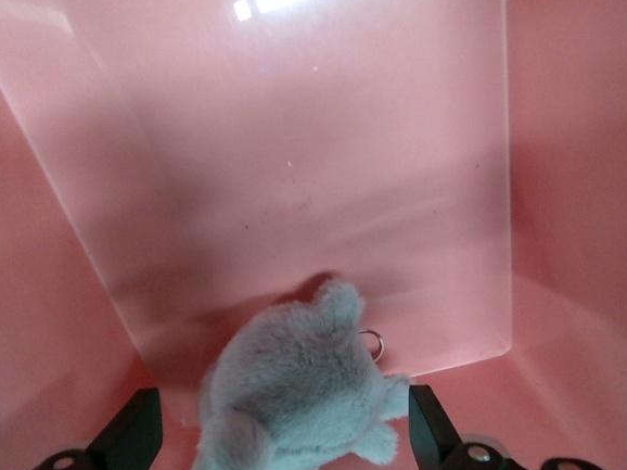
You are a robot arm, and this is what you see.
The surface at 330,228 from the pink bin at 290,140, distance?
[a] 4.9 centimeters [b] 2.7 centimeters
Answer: [a] 4.9 centimeters
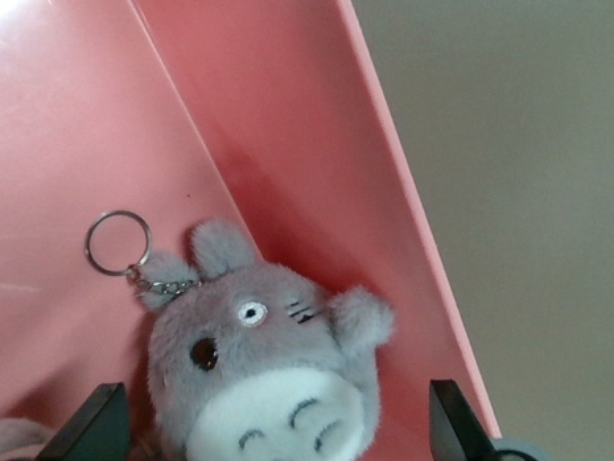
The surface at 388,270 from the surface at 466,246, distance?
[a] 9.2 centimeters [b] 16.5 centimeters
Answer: [b] 16.5 centimeters
